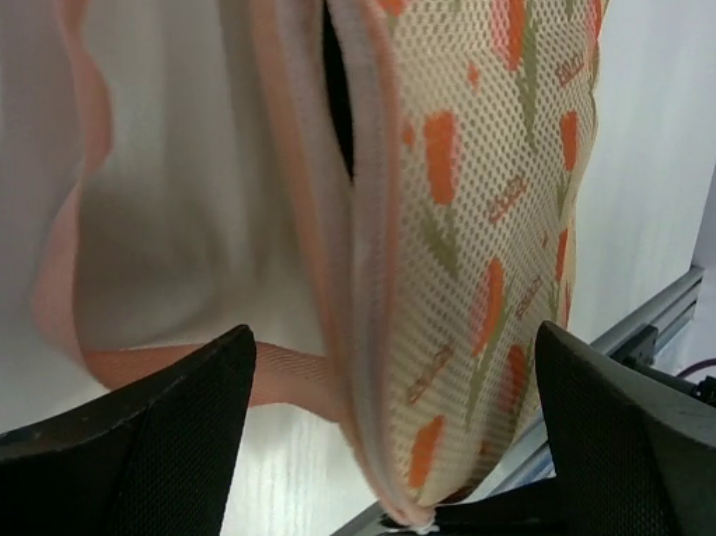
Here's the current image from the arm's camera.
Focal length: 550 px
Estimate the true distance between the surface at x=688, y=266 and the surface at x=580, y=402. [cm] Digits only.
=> 61.5
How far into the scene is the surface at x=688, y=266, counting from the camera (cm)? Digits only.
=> 61.7
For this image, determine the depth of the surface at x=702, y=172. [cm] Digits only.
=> 54.7
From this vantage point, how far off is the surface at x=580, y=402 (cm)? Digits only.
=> 10.7
